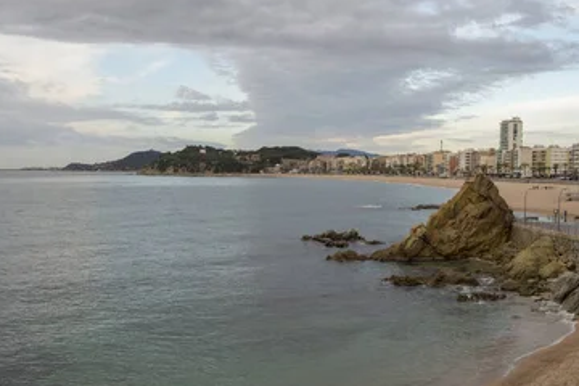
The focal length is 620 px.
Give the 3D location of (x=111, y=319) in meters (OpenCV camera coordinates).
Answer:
(-8.48, 6.06, 29.64)

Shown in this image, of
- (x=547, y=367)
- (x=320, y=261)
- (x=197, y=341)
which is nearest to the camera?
(x=547, y=367)

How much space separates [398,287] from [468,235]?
12996 millimetres

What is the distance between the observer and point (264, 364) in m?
22.2

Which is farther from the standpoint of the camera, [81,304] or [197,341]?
[81,304]

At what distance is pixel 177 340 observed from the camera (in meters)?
25.7

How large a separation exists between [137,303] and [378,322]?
517 inches

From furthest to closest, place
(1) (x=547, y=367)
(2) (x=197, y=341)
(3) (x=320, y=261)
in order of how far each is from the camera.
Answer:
(3) (x=320, y=261)
(2) (x=197, y=341)
(1) (x=547, y=367)

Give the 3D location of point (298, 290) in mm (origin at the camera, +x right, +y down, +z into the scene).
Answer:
(551, 5837, 36662)

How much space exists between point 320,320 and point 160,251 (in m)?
27.4

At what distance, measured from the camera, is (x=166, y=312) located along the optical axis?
101ft

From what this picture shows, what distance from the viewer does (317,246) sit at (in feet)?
182

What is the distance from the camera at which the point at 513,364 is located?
2109cm

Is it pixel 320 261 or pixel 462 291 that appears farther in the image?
pixel 320 261

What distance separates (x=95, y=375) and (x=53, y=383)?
1.34 meters

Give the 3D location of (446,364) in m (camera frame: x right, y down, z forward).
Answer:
(5.62, 6.13, 21.60)

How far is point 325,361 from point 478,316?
32.0 feet

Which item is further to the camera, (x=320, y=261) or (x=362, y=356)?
(x=320, y=261)

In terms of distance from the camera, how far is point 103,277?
41.0m

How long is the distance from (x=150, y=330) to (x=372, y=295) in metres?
13.1

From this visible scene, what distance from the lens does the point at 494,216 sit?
4813 cm

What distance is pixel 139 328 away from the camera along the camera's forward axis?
91.0ft

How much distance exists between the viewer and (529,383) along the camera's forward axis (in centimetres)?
1871
